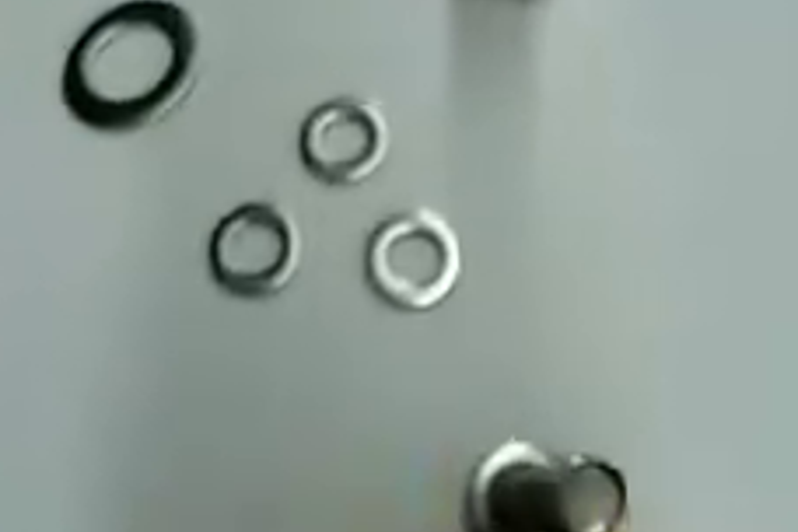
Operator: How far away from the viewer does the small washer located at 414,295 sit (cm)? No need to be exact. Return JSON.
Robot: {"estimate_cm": 14}
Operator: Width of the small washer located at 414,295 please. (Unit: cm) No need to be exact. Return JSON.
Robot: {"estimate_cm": 2}
